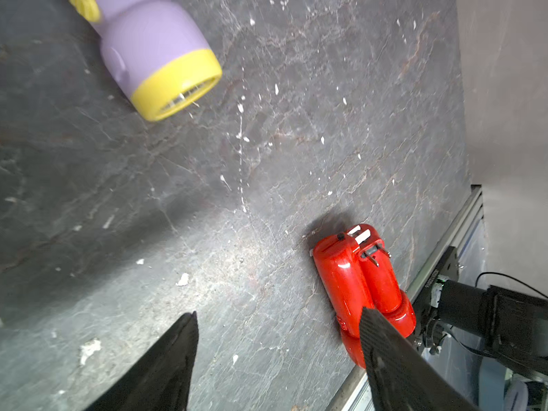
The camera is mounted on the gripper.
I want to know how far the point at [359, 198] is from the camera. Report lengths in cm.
25.3 cm
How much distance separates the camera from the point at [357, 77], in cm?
23.8 cm
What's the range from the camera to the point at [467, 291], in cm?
33.4 cm
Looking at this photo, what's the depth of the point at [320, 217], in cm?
21.8 cm
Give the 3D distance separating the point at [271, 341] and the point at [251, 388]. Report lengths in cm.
3.4 cm
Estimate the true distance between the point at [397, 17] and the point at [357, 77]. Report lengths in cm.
12.4 cm
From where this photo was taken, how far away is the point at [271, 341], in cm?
19.2 cm
